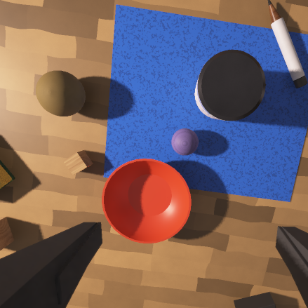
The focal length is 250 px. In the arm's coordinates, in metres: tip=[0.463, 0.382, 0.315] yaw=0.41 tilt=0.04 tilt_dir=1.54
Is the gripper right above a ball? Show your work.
Ball: pixel (185, 142)
Going straight down, the gripper lands at: (187, 152)
Error right in the image ≈ -0.004 m
Error up in the image ≈ 0.015 m
Image right, in the arm's axes = (cos(yaw), sin(yaw)) = (cos(0.41), sin(0.41)) = (0.917, 0.399)
Image up, in the arm's axes = (-sin(yaw), cos(yaw)) = (-0.399, 0.917)
Move = error right × image right + error up × image up = -0.004 × (0.917, 0.399) + 0.015 × (-0.399, 0.917) = (-0.010, 0.012) m
Goal = tip + move = (0.463, 0.382) + (-0.010, 0.012) = (0.453, 0.394) m
Length of the move = √((-0.010)² + 0.012²) = 0.016 m
Lined up (within 0.02 m)? 0.016 < 0.02, so yes
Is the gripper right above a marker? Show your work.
Marker: pixel (287, 48)
Going straight down, the gripper lands at: (187, 152)
Error right in the image ≈ 0.135 m
Error up in the image ≈ 0.145 m
Image right, in the arm's axes = (cos(yaw), sin(yaw)) = (cos(0.41), sin(0.41)) = (0.917, 0.399)
Image up, in the arm's axes = (-sin(yaw), cos(yaw)) = (-0.399, 0.917)
Move = error right × image right + error up × image up = 0.135 × (0.917, 0.399) + 0.145 × (-0.399, 0.917) = (0.066, 0.187) m
Goal = tip + move = (0.463, 0.382) + (0.066, 0.187) = (0.529, 0.569) m
Length of the move = √(0.066² + 0.187²) = 0.198 m
Lined up (within 0.02 m)? 0.198 ≥ 0.02, so no
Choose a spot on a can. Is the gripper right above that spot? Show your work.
Can: pixel (230, 86)
Going straight down, the gripper lands at: (187, 152)
Error right in the image ≈ 0.044 m
Error up in the image ≈ 0.083 m
Image right, in the arm's axes = (cos(yaw), sin(yaw)) = (cos(0.41), sin(0.41)) = (0.917, 0.399)
Image up, in the arm's axes = (-sin(yaw), cos(yaw)) = (-0.399, 0.917)
Move = error right × image right + error up × image up = 0.044 × (0.917, 0.399) + 0.083 × (-0.399, 0.917) = (0.007, 0.094) m
Goal = tip + move = (0.463, 0.382) + (0.007, 0.094) = (0.470, 0.476) m
Length of the move = √(0.007² + 0.094²) = 0.094 m
Lined up (within 0.02 m)? 0.094 ≥ 0.02, so no
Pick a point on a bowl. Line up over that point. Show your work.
Bowl: pixel (146, 201)
Going straight down, the gripper lands at: (187, 152)
Error right in the image ≈ -0.066 m
Error up in the image ≈ -0.085 m
Image right, in the arm's axes = (cos(yaw), sin(yaw)) = (cos(0.41), sin(0.41)) = (0.917, 0.399)
Image up, in the arm's axes = (-sin(yaw), cos(yaw)) = (-0.399, 0.917)
Move = error right × image right + error up × image up = -0.066 × (0.917, 0.399) + (-0.085) × (-0.399, 0.917) = (-0.027, -0.104) m
Goal = tip + move = (0.463, 0.382) + (-0.027, -0.104) = (0.436, 0.278) m
Length of the move = √((-0.027)² + (-0.104)²) = 0.107 m
Already lined up (within 0.02 m)? 0.107 ≥ 0.02, so no
